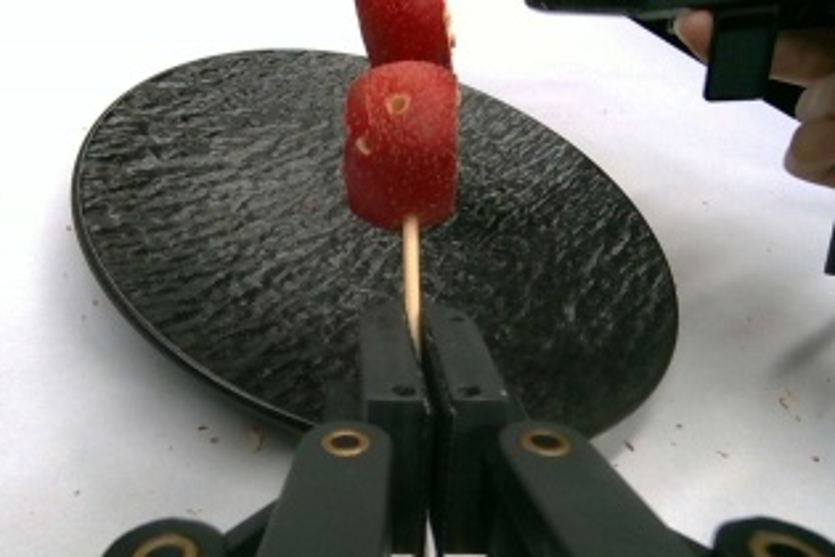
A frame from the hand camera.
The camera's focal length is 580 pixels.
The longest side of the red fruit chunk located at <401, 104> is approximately 2.9 cm.
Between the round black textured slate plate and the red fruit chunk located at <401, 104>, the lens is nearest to the red fruit chunk.
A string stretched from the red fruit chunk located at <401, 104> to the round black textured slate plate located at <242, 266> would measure 8.8 cm.
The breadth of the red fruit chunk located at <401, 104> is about 2.1 cm.
